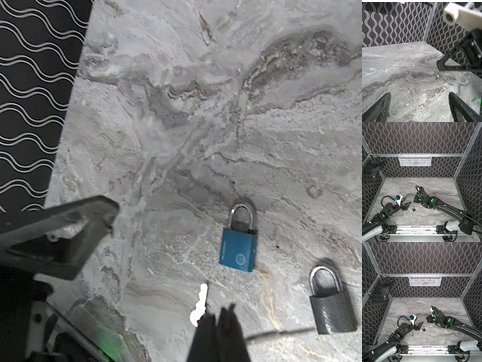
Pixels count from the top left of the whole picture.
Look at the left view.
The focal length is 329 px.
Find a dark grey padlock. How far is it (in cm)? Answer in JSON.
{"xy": [331, 309], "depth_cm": 26.9}
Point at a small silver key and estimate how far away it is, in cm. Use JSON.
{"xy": [199, 305], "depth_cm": 35.4}
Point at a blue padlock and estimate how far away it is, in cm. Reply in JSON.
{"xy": [237, 248], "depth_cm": 32.8}
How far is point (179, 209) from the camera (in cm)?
39.8
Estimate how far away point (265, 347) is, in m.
0.308
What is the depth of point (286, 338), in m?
0.297
